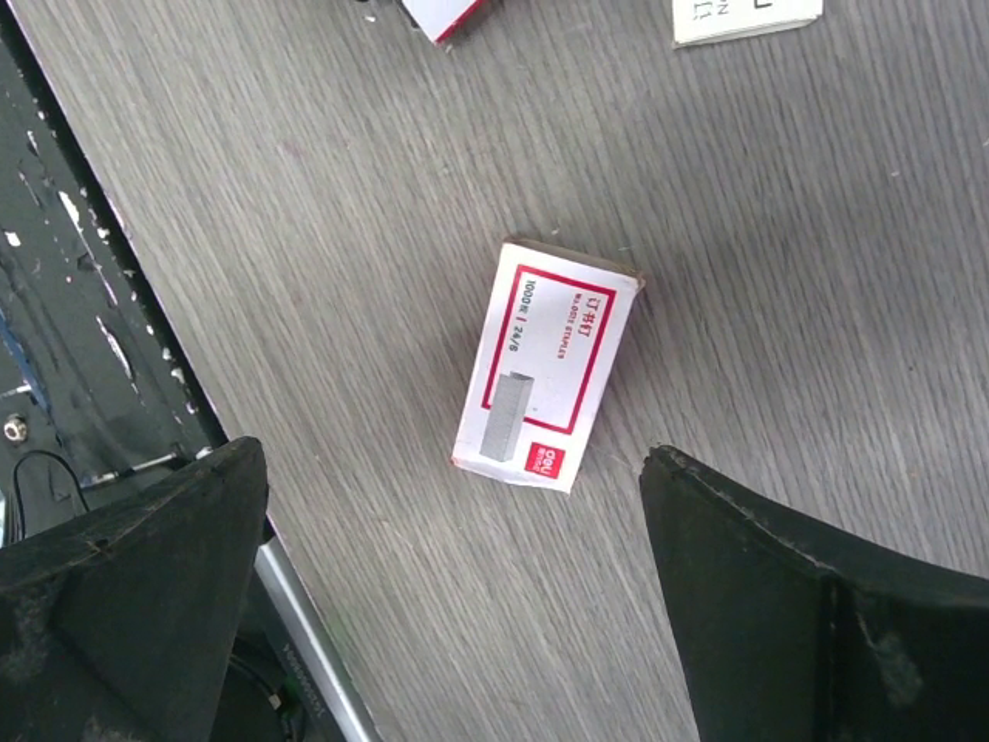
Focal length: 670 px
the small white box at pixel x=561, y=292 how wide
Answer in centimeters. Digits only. 3.5
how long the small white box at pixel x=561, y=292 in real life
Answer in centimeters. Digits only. 6.8
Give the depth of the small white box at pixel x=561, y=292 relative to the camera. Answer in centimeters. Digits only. 17.4
